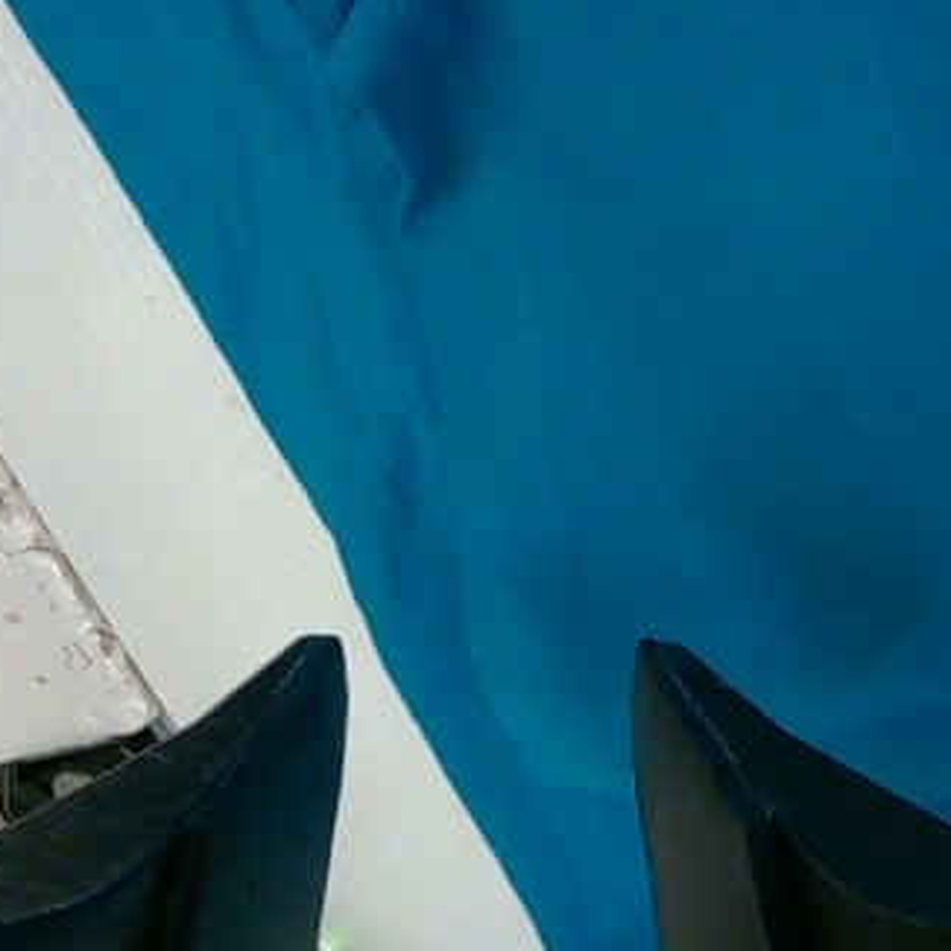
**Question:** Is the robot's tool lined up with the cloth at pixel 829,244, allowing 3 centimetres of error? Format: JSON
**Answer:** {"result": false}

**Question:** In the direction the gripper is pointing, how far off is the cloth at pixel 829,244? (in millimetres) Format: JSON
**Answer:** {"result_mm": 61}

